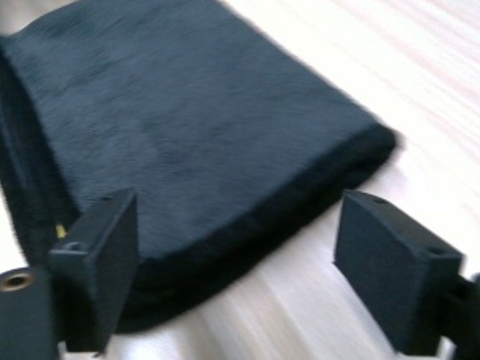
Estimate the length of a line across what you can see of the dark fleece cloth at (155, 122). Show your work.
Real size ≈ 16.3 cm
Endpoints: (16, 229), (265, 38)
Apparent size = √((265 − 16)² + (229 − 38)²) = 314 px
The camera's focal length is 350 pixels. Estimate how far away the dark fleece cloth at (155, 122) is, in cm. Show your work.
Distance from the camera = focal length × real size ÷ apparent size = 350 × 16.3 ÷ 314 = 18.2 cm
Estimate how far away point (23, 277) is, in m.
0.066
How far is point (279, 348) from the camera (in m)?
0.123
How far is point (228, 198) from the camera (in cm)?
14.5
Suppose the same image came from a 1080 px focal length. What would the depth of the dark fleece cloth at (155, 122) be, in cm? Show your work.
Distance from the camera = focal length × real size ÷ apparent size = 1080 × 16.3 ÷ 314 = 56.1 cm
